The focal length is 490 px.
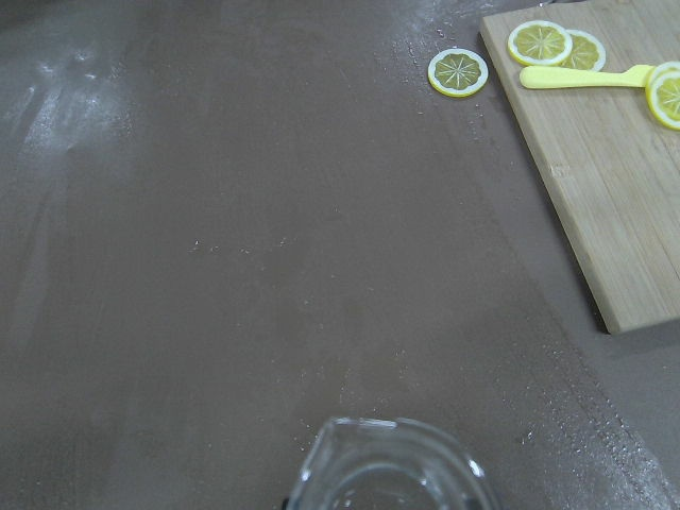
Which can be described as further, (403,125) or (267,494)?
(403,125)

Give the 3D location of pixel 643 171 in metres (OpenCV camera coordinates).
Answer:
(0.262, -0.071, 0.426)

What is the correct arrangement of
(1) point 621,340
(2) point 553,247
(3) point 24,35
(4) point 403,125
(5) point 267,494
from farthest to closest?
(3) point 24,35, (4) point 403,125, (2) point 553,247, (1) point 621,340, (5) point 267,494

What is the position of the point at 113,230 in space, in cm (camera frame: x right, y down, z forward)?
(-20.3, -2.1, 43.6)

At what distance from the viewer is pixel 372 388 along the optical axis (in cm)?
38.2

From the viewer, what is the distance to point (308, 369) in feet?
1.275

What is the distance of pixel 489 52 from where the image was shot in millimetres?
490

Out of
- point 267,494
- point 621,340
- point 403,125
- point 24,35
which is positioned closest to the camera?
point 267,494

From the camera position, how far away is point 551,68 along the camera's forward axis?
1.494 ft

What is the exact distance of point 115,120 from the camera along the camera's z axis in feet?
1.571

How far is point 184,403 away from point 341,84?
12.89 inches

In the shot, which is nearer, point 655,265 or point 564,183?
point 655,265

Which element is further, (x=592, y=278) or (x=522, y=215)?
(x=522, y=215)

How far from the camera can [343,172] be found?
0.452 m

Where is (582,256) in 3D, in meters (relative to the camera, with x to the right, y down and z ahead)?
(0.199, 0.003, 0.405)

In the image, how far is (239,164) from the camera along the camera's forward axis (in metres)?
0.458

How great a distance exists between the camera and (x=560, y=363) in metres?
0.385

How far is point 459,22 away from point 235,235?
1.062 feet

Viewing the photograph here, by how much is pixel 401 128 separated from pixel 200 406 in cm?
30.3

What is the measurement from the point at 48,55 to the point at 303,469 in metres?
0.483

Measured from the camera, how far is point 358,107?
47.8 centimetres

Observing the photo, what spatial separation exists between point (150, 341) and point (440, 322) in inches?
9.30

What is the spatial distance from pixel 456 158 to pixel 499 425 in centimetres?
23.3
